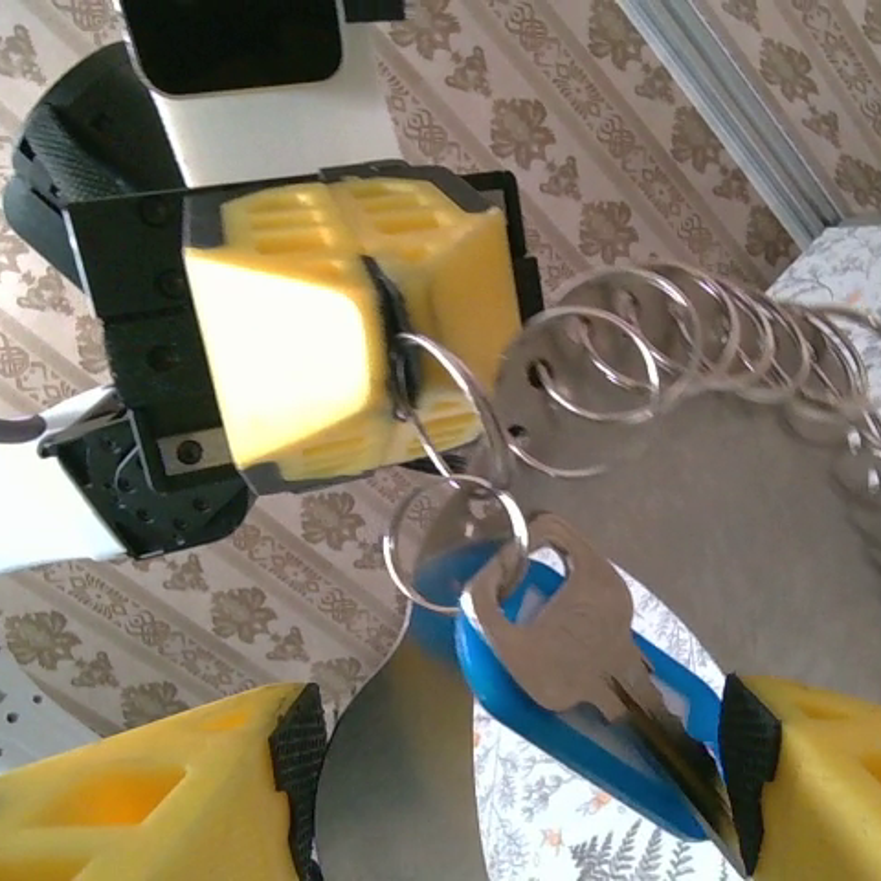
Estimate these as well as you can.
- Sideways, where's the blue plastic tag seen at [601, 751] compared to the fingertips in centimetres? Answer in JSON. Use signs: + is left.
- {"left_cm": -1.0}
